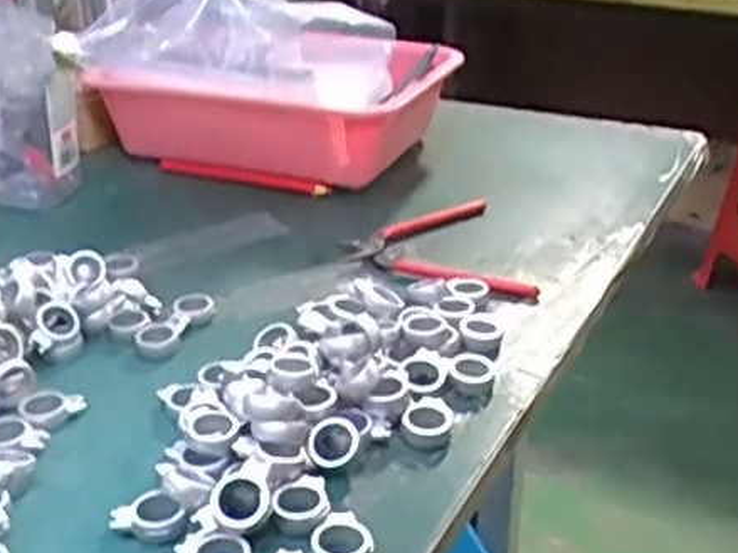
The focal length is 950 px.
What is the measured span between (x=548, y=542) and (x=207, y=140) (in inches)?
31.51

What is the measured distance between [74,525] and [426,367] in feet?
0.646

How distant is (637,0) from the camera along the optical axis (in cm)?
138.2

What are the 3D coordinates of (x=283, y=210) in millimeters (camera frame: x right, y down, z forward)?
(-66, -51, 733)

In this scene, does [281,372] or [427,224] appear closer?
[281,372]

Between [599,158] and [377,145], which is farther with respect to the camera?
[599,158]

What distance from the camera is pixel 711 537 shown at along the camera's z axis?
60.28 inches

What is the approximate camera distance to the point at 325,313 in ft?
1.812

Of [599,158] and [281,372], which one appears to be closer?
[281,372]

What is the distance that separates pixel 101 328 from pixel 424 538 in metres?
0.251

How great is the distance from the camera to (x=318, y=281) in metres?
0.628

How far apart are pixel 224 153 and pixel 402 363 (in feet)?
1.124

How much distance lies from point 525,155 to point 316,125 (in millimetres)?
225

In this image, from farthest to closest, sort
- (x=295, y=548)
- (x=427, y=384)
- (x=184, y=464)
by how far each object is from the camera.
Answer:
(x=427, y=384), (x=184, y=464), (x=295, y=548)

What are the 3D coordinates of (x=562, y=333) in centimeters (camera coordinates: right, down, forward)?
(11.5, 3.4, 57.4)

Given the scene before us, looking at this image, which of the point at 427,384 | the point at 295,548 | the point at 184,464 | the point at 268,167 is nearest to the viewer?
the point at 295,548

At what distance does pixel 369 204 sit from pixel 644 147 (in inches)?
10.20

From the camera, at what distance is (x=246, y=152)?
2.572ft

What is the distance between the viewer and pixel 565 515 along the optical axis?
1.318 m

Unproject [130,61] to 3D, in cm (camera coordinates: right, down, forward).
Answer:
(-19.7, -17.8, 78.0)

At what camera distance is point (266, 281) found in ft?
2.084

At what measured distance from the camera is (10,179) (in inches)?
30.91

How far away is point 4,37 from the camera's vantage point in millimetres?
801
